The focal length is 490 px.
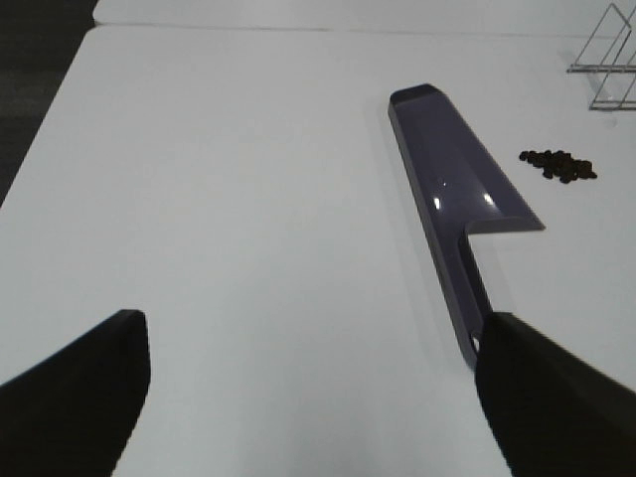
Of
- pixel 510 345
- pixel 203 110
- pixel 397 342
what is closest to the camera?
pixel 510 345

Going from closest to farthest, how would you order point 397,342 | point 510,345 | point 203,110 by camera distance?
point 510,345
point 397,342
point 203,110

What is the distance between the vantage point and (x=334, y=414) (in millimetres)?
340

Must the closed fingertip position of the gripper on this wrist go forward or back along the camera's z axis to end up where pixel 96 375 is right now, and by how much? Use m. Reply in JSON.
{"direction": "back", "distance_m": 0.028}

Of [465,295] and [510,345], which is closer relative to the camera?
[510,345]

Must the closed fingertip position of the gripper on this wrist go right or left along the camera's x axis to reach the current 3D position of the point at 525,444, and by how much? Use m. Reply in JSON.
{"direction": "right", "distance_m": 0.042}

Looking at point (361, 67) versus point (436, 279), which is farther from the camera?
point (361, 67)

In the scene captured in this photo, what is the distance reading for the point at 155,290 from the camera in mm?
389

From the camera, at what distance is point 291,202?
1.468 ft

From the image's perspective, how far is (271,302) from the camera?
0.387 metres

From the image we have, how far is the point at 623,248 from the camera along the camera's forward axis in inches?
17.02

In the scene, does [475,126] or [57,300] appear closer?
[57,300]

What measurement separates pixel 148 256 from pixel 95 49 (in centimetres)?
29.9

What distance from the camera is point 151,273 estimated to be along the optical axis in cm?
39.8

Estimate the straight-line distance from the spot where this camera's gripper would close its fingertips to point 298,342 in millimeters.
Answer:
256

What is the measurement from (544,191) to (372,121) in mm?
181

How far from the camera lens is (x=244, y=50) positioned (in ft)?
1.892

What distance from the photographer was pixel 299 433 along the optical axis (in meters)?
0.332

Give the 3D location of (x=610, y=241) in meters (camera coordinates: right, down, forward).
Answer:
(0.259, 0.022, 0.436)

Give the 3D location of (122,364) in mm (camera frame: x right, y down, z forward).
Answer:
(-40, 31, 103)

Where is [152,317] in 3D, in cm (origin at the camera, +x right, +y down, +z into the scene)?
(-12.5, 7.7, 37.6)

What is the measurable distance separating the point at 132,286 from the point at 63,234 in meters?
0.083

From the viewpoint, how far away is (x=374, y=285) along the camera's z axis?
1.311 feet

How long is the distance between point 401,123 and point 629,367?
0.282 m

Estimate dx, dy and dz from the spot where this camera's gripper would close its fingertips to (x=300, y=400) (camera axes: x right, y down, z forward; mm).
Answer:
(-11, 97, 223)

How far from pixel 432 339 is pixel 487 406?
0.268 metres
